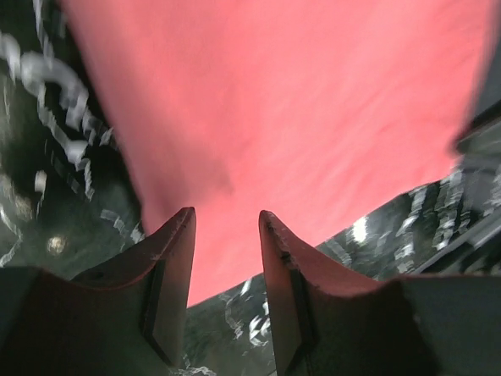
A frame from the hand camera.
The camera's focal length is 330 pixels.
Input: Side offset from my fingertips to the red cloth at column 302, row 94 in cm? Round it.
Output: right by 4 centimetres
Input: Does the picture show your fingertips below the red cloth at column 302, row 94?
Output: yes
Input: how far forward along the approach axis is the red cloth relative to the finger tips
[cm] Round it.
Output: around 7 centimetres
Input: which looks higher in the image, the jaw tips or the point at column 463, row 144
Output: the point at column 463, row 144
